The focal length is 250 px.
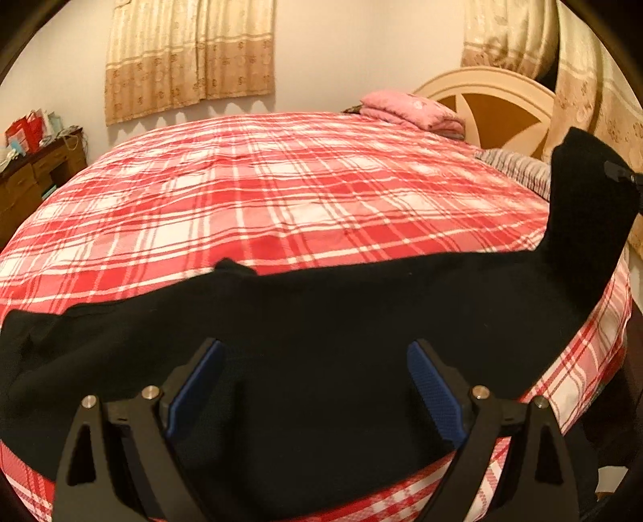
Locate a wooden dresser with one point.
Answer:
(36, 177)

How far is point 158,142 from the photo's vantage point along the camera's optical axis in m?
0.643

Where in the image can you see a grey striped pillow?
(519,169)

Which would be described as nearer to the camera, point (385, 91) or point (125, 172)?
point (125, 172)

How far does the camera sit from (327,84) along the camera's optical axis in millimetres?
1761

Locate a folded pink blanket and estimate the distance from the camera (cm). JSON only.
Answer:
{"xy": [410, 109], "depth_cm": 100.1}

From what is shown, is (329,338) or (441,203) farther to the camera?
(441,203)

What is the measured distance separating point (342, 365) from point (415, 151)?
2.270ft

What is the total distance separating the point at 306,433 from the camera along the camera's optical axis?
0.355 feet

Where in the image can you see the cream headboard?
(494,100)

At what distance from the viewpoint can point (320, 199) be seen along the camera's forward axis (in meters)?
0.314

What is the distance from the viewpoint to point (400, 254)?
0.777ft

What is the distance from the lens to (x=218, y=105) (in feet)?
5.361

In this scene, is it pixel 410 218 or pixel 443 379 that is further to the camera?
pixel 410 218

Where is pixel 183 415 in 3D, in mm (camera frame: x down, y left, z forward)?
(48, 44, 64)

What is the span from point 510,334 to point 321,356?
16.5 cm

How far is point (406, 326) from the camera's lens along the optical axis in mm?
160

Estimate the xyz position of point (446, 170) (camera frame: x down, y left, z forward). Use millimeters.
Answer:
(-261, -334, 514)

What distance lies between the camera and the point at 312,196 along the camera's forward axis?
0.321 meters

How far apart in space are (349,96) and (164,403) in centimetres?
253.8

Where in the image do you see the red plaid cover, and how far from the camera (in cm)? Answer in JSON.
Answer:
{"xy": [281, 193], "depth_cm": 32.2}

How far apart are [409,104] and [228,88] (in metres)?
1.462
